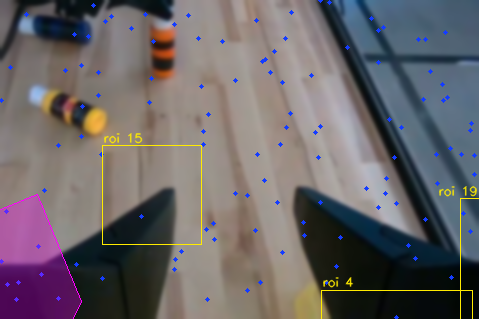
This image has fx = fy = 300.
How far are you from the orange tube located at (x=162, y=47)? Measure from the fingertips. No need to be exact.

Roughly 347 mm.

